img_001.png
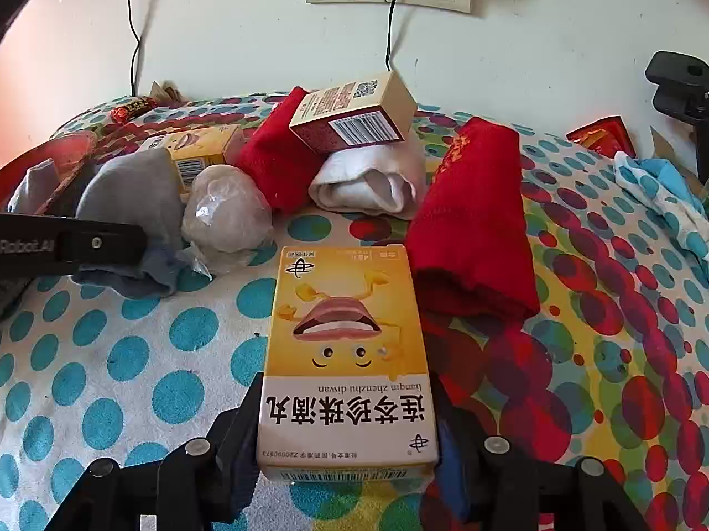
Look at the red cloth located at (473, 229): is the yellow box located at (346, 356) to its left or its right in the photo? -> Left.
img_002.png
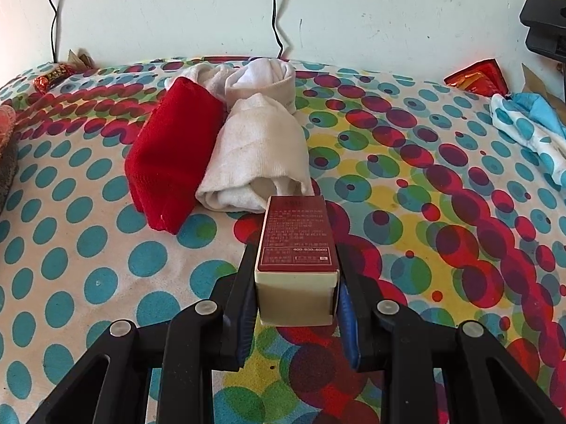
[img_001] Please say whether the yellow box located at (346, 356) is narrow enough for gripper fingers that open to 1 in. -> No.
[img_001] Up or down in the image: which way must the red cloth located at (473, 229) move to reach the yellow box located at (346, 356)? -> Down.
